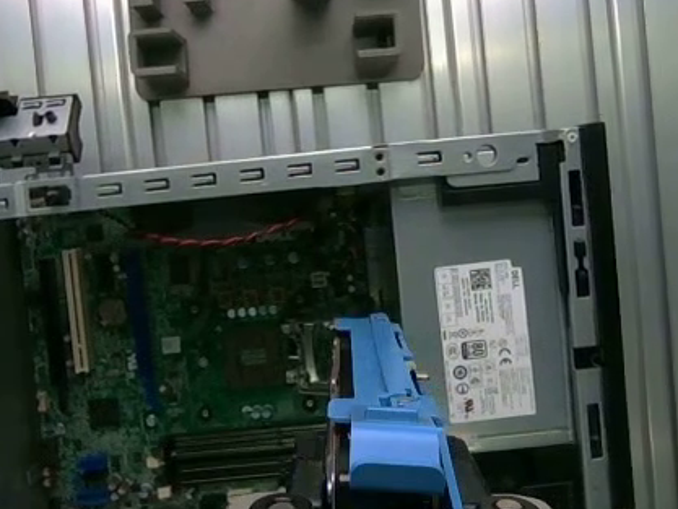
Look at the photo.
**How far from the camera would you say the point at (566, 174) is? Reply in plain English.**
The depth of the point at (566, 174) is 29.9 cm.

**From the viewpoint of this shot, is the point at (103, 70) under 29 cm away? Yes or no?**
no

**how far away is the point at (181, 75) from the camera in this shot
Reply in plain English.**
From the viewpoint of this photo, the point at (181, 75) is 42.8 cm away.

